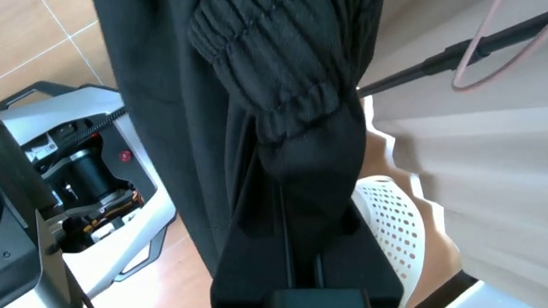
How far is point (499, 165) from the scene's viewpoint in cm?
75.5

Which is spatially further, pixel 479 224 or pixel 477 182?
pixel 479 224

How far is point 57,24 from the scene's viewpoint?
3.281 ft

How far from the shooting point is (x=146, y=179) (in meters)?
0.850

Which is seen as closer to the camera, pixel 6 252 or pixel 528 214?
pixel 6 252

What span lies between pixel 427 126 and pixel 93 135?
99.0cm

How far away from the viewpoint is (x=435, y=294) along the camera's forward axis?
1317 millimetres

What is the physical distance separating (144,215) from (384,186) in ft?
2.285

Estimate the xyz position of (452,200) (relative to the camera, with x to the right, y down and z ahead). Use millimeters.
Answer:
(637, 167, 1079)

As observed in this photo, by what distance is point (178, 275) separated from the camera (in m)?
1.112

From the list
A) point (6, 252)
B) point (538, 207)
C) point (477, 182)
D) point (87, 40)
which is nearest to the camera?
point (6, 252)

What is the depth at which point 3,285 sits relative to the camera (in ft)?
0.943

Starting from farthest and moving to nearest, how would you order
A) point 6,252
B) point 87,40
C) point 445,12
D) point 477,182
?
point 87,40 → point 477,182 → point 445,12 → point 6,252

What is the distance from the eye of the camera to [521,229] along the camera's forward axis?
0.859m

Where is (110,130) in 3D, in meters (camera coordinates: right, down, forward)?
(-0.461, -0.067, 0.823)

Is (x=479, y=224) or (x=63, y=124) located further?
(x=479, y=224)

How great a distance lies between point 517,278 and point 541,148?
24.77 inches

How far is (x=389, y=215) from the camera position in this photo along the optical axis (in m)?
1.063

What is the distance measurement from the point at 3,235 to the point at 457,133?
3.145ft

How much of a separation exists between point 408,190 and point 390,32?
2.315ft

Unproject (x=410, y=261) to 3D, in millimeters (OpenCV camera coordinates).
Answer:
(439, 346, 974)

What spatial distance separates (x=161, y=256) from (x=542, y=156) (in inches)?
45.73

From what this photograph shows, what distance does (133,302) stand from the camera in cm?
108.6
